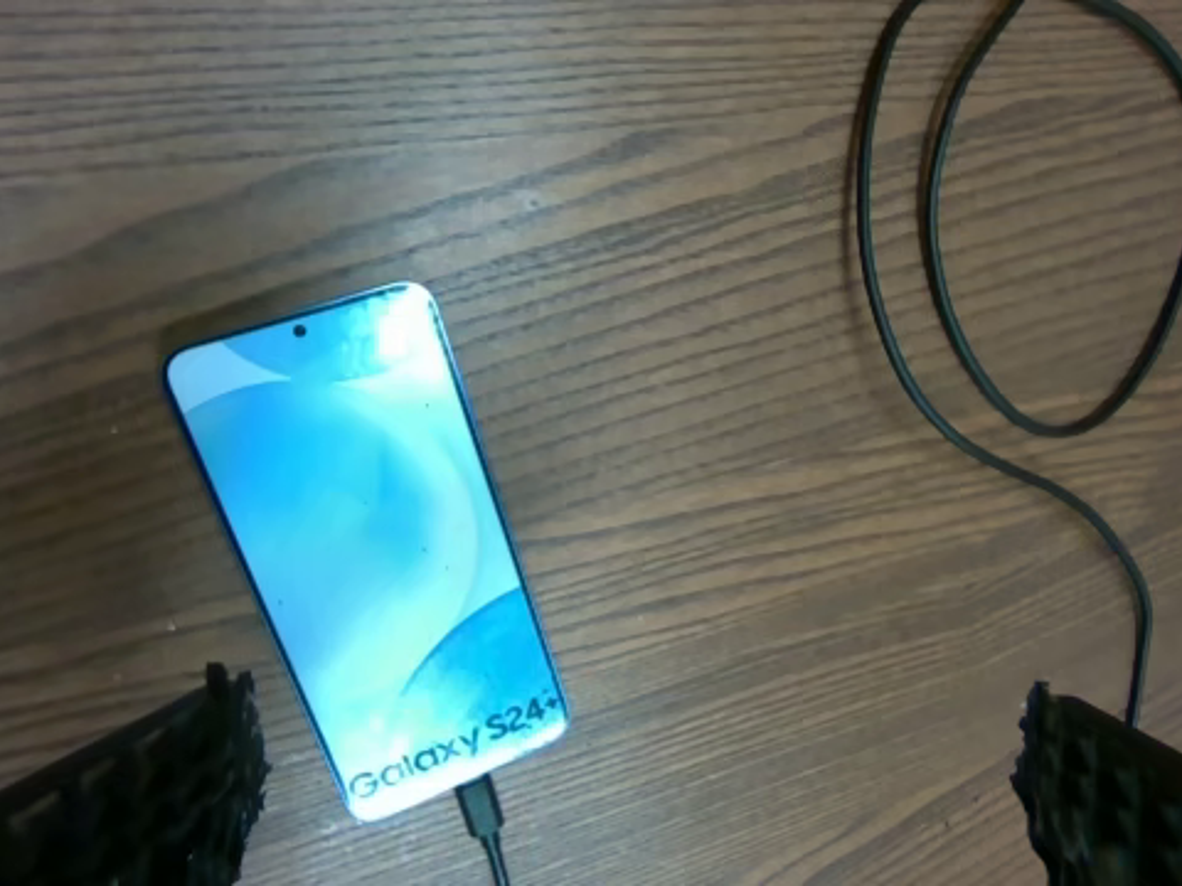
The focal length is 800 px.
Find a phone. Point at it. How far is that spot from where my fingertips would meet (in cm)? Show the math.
Where the fingertips would meet: at (638, 727), depth ≈ 9.5 cm
Phone: at (318, 397), depth ≈ 22.5 cm
Ahead = object depth − fingertip depth = 22.5 − 9.5 = 13.0 cm
Right of the fingertips ≈ -9.1 cm
Down from the fingertips ≈ -4.7 cm
Straight-line distance = √(ahead² + right² + down²) = √(13.0² + (-9.1)² + (-4.7)²) = 16.5 cm
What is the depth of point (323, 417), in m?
0.226
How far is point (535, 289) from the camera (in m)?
0.250
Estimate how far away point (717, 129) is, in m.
0.263
